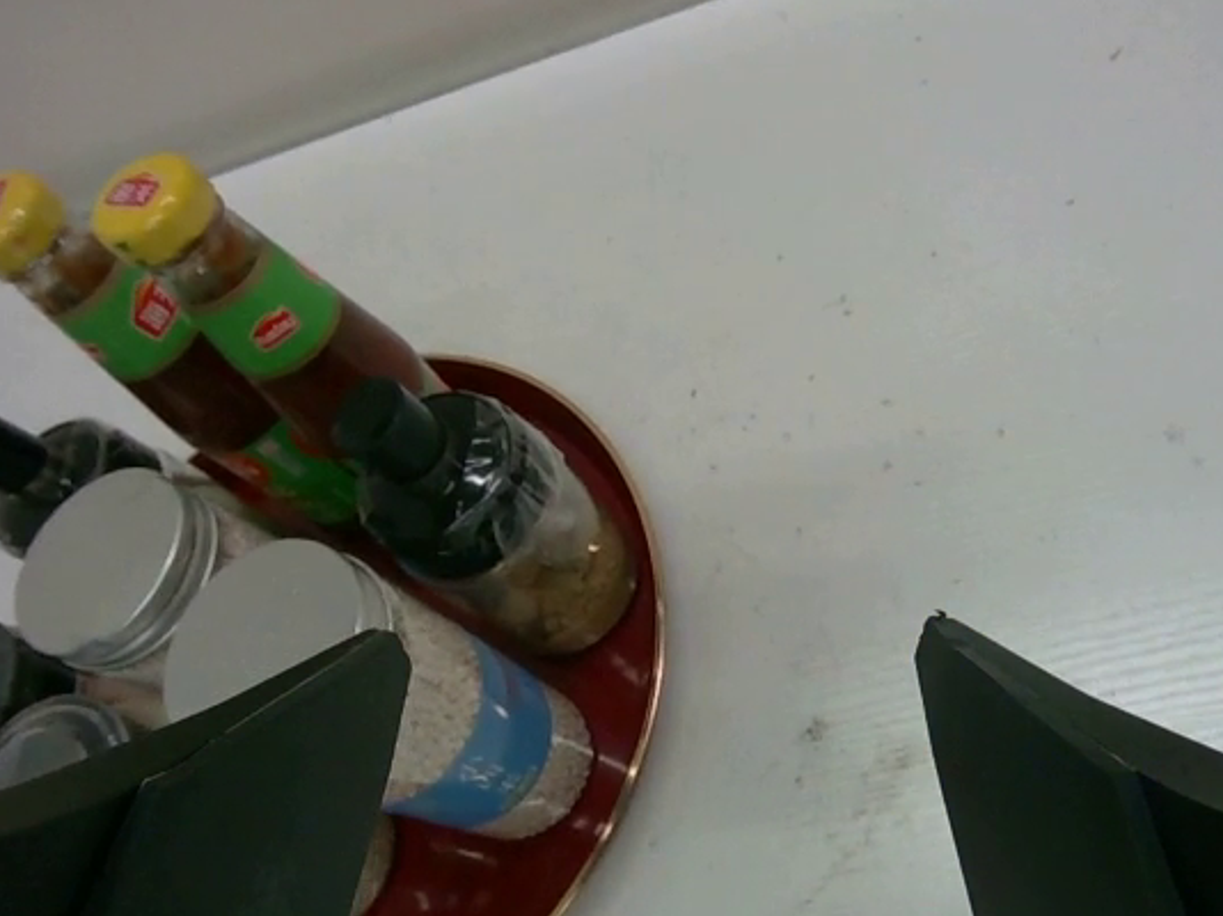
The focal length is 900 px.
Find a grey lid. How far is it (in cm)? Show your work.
Pixel: (289, 601)
Endpoints: (167, 658), (366, 568)
Span in the image = √((366 − 167)² + (658 − 568)²) = 218 px
Real span ≈ 5.6 cm
Distance = focal length × real span / span in the image = 900 × 5.6 / 218 = 23.1 cm
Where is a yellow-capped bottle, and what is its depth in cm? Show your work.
Pixel: (296, 337)
Endpoints: (217, 348), (295, 261)
Span in the image = √((295 − 217)² + (348 − 261)²) = 117 px
Real span ≈ 3.7 cm
Distance = focal length × real span / span in the image = 900 × 3.7 / 117 = 28.5 cm
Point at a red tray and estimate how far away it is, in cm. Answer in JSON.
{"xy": [463, 910], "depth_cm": 32.9}
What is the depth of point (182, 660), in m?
0.223
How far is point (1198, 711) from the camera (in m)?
0.289
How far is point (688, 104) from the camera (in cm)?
48.3
